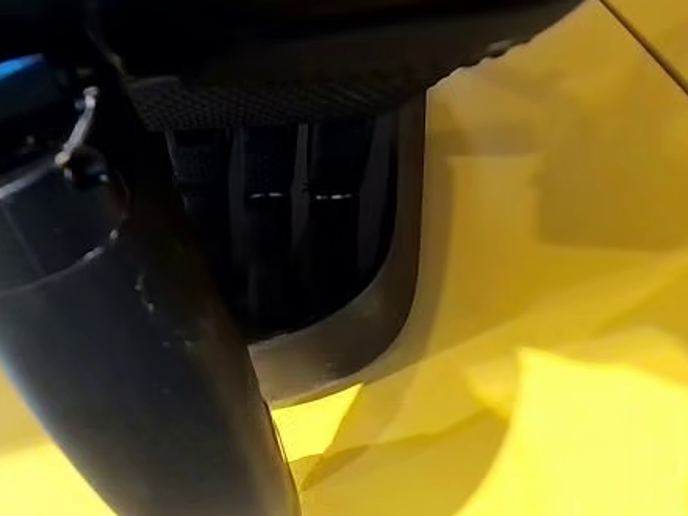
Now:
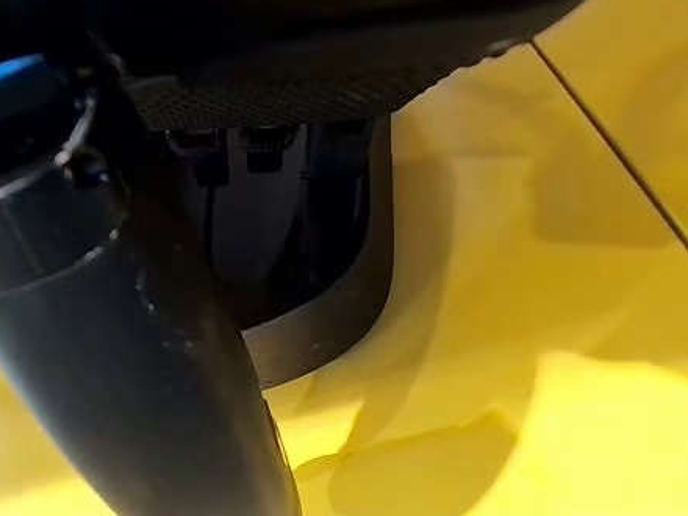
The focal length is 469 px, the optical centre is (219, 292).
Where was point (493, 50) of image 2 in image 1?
on the gripper
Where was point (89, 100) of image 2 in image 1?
on the gripper
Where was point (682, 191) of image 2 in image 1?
out of view
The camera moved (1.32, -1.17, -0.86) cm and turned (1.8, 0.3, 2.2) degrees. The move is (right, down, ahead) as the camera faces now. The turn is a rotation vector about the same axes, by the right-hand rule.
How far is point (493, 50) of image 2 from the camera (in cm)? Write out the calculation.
Match in image 1: it moves with the camera, so can't triangulate
Depth ≈ 6.0 cm
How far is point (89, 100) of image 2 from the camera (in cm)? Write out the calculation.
Match in image 1: it moves with the camera, so can't triangulate
Depth ≈ 5.1 cm
